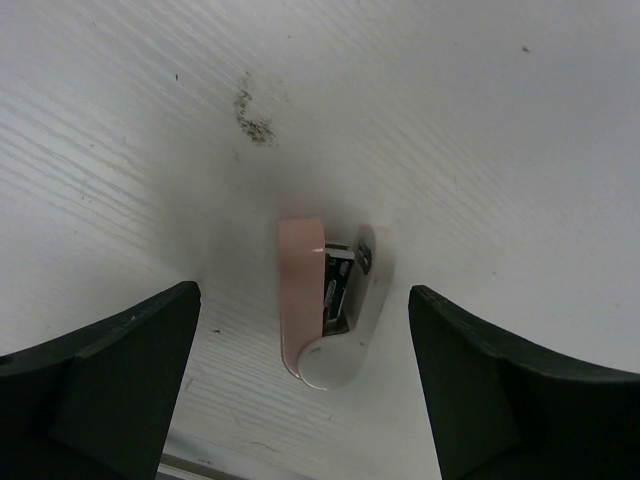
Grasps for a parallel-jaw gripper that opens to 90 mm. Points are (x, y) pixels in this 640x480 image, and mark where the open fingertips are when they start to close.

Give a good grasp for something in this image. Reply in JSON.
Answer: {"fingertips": [[249, 296], [395, 288]]}

